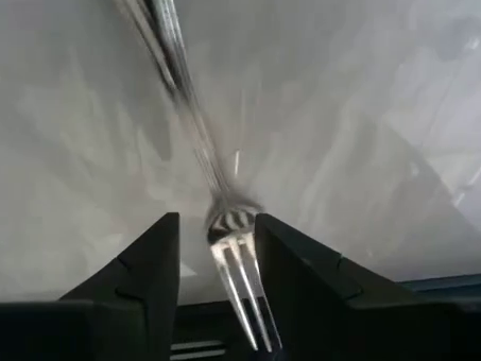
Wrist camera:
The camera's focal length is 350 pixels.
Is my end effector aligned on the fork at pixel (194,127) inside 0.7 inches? nope
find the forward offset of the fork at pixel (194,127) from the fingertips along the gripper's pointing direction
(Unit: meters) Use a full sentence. The fork at pixel (194,127) lies ahead of the gripper tips, along the gripper axis, by 0.011 meters.
